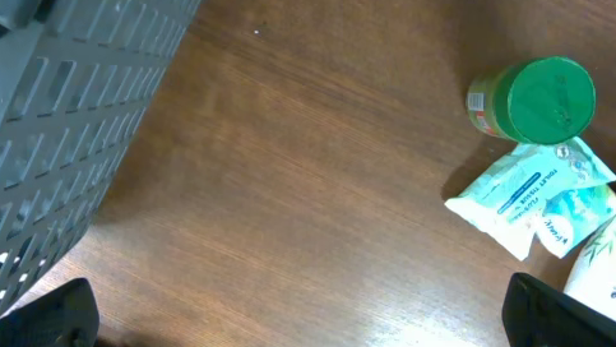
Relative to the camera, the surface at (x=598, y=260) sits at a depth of 0.379 metres.
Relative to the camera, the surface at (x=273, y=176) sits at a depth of 0.398 metres.
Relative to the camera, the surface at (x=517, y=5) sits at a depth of 0.371 metres.
